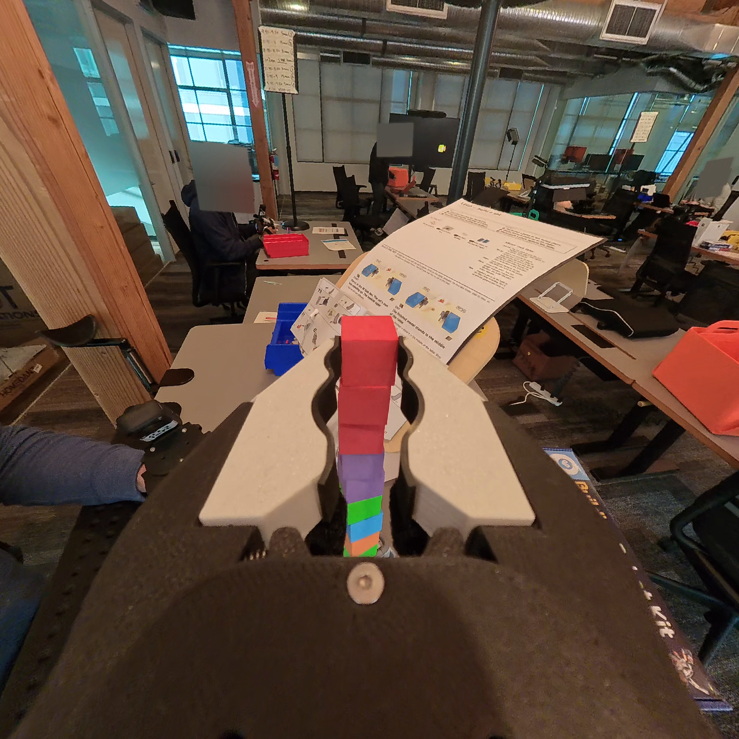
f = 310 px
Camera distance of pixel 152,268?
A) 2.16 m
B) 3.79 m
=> B
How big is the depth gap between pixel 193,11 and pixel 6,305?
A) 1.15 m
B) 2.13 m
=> B
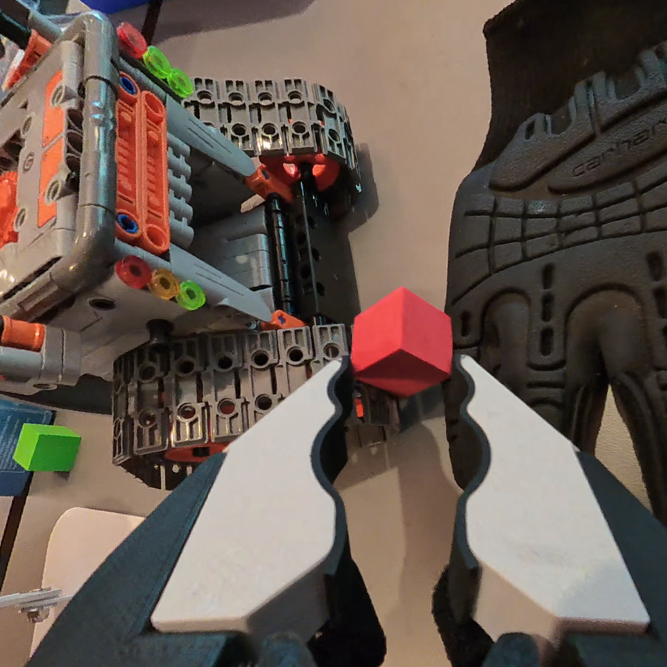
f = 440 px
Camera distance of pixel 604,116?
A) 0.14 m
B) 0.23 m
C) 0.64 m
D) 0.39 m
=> A
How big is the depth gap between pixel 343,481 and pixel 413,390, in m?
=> 0.03 m
